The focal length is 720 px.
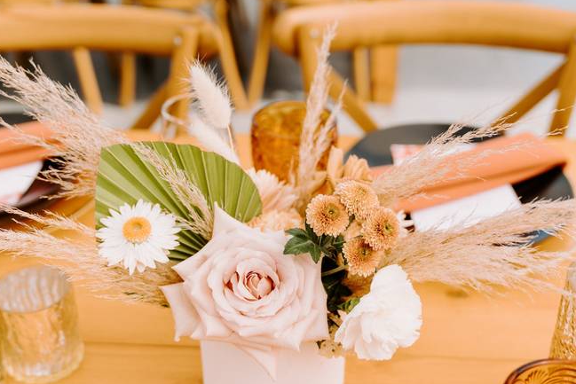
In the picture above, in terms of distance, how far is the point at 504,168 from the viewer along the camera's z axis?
92 cm

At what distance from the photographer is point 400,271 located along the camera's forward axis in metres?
0.48

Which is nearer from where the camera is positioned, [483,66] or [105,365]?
[105,365]

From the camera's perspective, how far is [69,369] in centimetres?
70

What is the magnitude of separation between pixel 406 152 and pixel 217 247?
1.87 feet

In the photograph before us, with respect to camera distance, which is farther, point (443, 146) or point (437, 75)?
point (437, 75)

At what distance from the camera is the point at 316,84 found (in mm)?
597

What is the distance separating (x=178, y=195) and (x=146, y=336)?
0.28m

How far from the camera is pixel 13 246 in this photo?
0.51m

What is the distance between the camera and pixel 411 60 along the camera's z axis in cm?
356

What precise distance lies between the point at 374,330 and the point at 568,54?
1.01 metres

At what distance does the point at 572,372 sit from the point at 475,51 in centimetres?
336

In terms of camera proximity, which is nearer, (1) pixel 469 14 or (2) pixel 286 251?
(2) pixel 286 251

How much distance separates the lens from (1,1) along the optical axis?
2.88 metres

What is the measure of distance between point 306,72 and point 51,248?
2.93 ft

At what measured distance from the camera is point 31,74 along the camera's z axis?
568 mm

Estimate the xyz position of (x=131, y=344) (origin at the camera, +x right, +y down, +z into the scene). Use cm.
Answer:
(-16, 16, 74)

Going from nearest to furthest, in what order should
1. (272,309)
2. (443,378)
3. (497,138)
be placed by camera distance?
(272,309) < (443,378) < (497,138)

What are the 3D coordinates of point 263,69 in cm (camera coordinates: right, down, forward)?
(-10, -50, 297)

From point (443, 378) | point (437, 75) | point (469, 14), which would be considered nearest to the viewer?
point (443, 378)

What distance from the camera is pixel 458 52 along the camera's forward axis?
12.0ft

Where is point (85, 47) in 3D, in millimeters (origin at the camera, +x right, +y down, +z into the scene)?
(-390, -279, 1393)

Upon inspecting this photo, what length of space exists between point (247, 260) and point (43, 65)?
3152 millimetres
